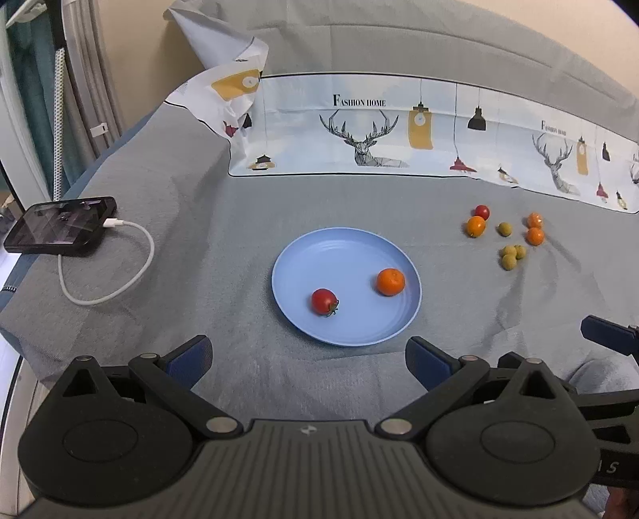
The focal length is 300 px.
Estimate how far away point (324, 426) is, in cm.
6.0
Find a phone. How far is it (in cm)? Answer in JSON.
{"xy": [60, 230], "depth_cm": 22.1}
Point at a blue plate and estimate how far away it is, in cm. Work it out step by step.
Location: (304, 256)
Endpoints: (271, 287), (421, 287)
Size in the image = 421 - 271 = 150 px
True size: about 19.5 cm
Distance from the camera = focal length * true size / size in the image = 300 * 19.5 / 150 = 39.0 cm
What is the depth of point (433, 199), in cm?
54.1
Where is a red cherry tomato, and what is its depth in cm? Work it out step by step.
Location: (324, 302)
Endpoints: (310, 302), (338, 302)
Size in the image = 338 - 310 = 28 px
True size: about 3.4 cm
Distance from the camera = focal length * true size / size in the image = 300 * 3.4 / 28 = 36.4 cm
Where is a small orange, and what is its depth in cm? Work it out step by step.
Location: (390, 282)
Endpoints: (390, 268), (390, 296)
Size in the image = 296 - 268 = 28 px
True size: about 3.8 cm
Distance from the camera = focal length * true size / size in the image = 300 * 3.8 / 28 = 40.7 cm
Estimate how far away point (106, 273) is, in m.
0.23
